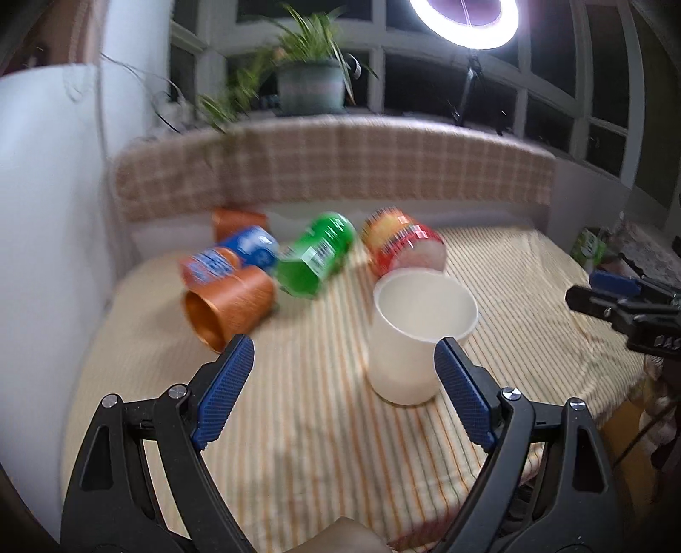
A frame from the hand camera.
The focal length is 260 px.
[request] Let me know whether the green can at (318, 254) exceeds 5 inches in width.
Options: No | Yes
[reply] No
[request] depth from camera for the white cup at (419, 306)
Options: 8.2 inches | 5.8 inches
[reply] 8.2 inches
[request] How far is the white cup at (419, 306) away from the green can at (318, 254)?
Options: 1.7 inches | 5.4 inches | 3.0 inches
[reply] 5.4 inches
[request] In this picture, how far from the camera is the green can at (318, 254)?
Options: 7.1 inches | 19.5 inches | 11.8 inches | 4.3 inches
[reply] 11.8 inches
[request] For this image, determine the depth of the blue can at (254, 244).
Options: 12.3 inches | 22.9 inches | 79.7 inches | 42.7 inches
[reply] 12.3 inches
